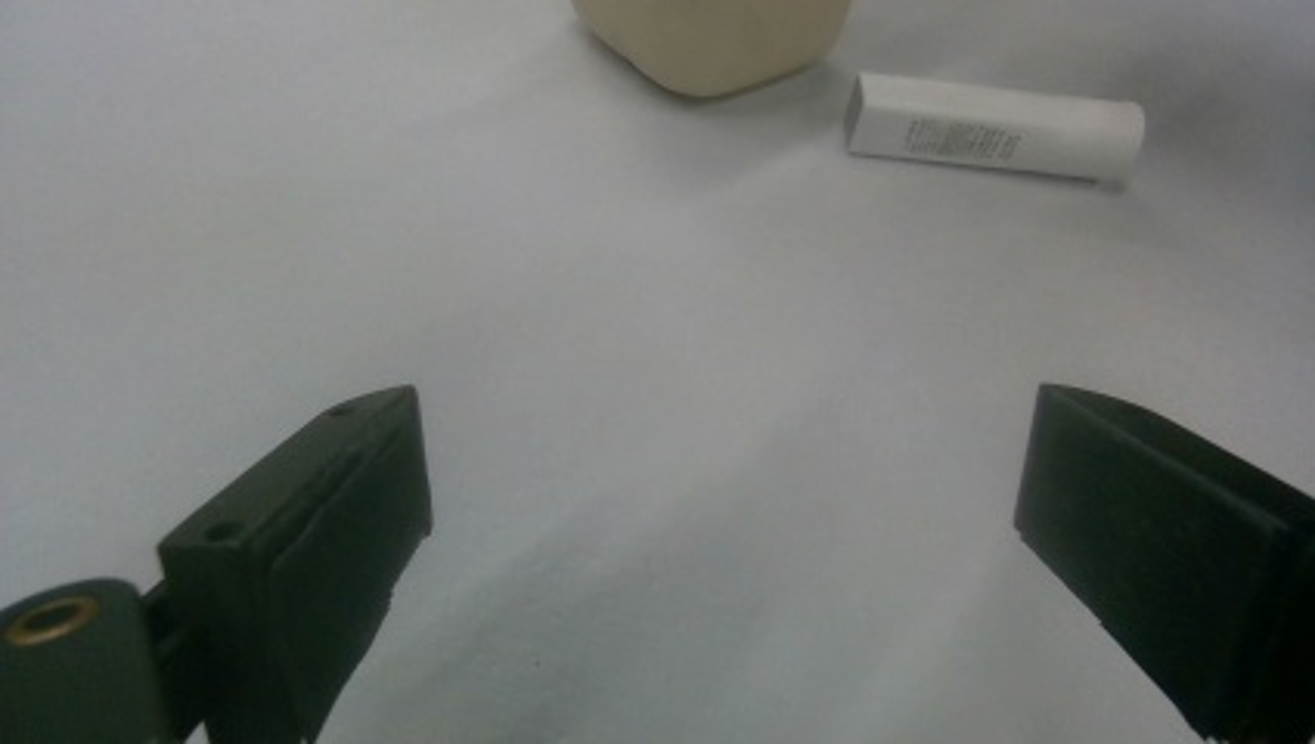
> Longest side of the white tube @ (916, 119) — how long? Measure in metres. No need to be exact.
My estimate is 0.09 m.
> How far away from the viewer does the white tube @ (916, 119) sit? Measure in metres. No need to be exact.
0.21 m.
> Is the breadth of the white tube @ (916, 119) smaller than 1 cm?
no
